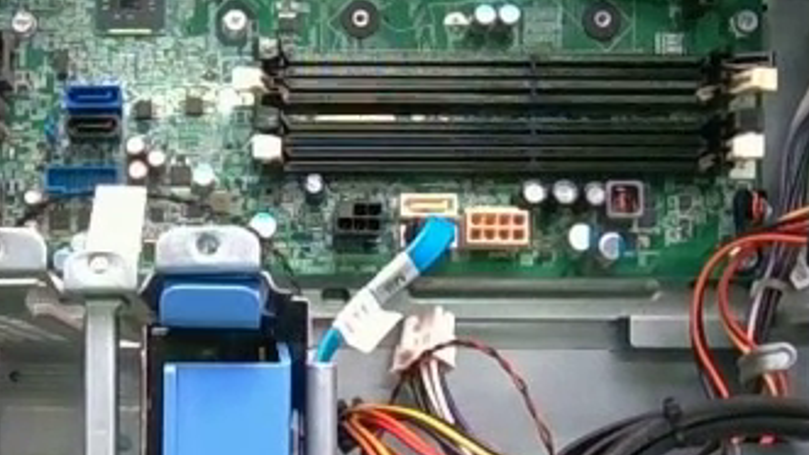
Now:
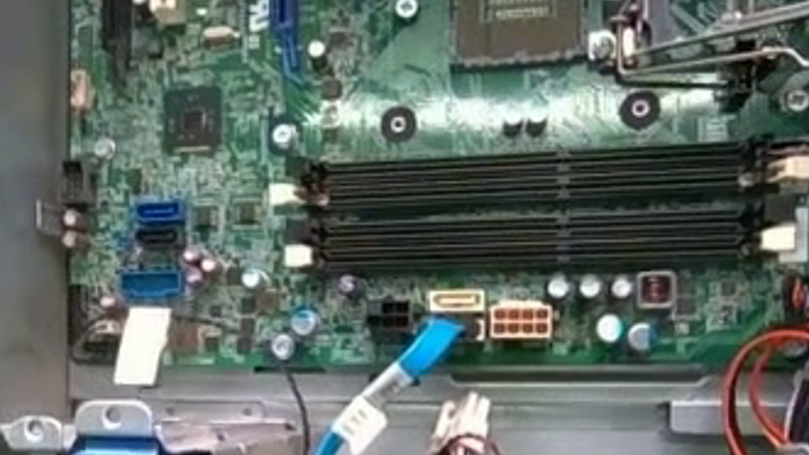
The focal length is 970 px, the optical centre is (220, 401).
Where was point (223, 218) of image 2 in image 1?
[165, 111]
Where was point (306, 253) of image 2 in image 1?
[277, 144]
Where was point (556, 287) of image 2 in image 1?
[532, 192]
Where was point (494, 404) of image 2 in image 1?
[457, 319]
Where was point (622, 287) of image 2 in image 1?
[596, 194]
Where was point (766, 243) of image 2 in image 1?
[736, 151]
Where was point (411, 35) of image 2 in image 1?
out of view
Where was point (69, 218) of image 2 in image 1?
out of view
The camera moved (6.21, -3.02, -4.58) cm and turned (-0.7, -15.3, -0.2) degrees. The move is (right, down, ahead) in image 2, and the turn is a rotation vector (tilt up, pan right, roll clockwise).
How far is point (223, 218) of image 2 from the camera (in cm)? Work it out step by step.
Match in image 1: (165, 111)
Lens distortion: small
Corrected for the turn = (165, 111) rotated by (0.7, 15.3, 0.2) degrees = (429, 92)
Disparity in x = 429 - 223 = 206 px
Pixels from centre = 429 - 220 = 209 px
Depth = (focal length * move right - pixels from centre * move ahead) / disparity = (970 * 6.21 - 209 * (-4.58)) / 206 = (6023.7 - (-957.22)) / 206 = 6980.92 / 206 = 33.9 cm
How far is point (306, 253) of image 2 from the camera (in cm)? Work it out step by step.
Match in image 1: (277, 144)
Lens distortion: small
Corrected for the turn = (277, 144) rotated by (0.7, 15.3, 0.2) degrees = (549, 118)
Disparity in x = 549 - 306 = 243 px
Pixels from centre = 549 - 220 = 329 px
Depth = (focal length * move right - pixels from centre * move ahead) / disparity = (970 * 6.21 - 329 * (-4.58)) / 243 = (6023.7 - (-1506.82)) / 243 = 7530.52 / 243 = 31.0 cm
